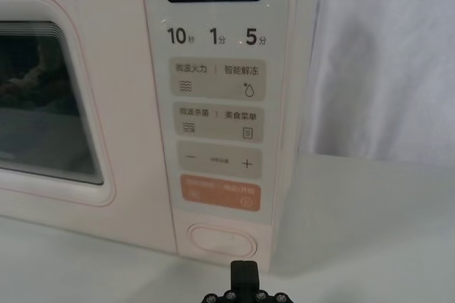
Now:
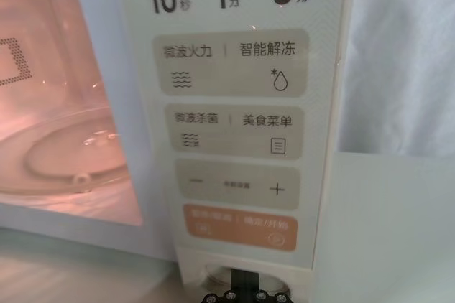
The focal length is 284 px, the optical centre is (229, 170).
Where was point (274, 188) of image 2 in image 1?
[245, 163]
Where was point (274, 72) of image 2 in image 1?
[245, 84]
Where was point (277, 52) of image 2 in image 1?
[247, 72]
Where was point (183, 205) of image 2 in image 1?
[180, 175]
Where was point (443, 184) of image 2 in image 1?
[393, 183]
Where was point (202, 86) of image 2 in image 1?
[199, 91]
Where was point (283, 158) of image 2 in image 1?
[251, 141]
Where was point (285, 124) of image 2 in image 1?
[252, 118]
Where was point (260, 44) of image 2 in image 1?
[237, 67]
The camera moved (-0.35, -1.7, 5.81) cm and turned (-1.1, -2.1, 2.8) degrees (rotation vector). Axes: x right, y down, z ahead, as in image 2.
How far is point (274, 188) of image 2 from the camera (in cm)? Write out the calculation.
Same point in image 1: (245, 163)
Lens distortion: small
Without the rotation = (245, 163) rotated by (1.1, 2.1, -2.8) degrees = (255, 156)
Shift in y = 156 - 188 = -32 px
Pixels from centre = 156 - 170 = -14 px
Depth = (focal length * move down - pixels from centre * move ahead) / shift = (284 * (-1.7) - (-14) * 5.81) / (-32) = (-482.8 - (-81.34)) / (-32) = -401.46 / (-32) = 12.5 cm
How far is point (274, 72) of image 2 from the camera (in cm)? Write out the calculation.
Same point in image 1: (245, 84)
Lens distortion: small
Without the rotation = (245, 84) rotated by (1.1, 2.1, -2.8) degrees = (251, 77)
Shift in x = 251 - 274 = -23 px
Pixels from centre = 251 - 229 = 22 px
Depth = (focal length * move right - pixels from centre * move ahead) / shift = (284 * (-0.35) - 22 * 5.81) / (-23) = (-99.4 - 127.82) / (-23) = -227.22 / (-23) = 9.9 cm
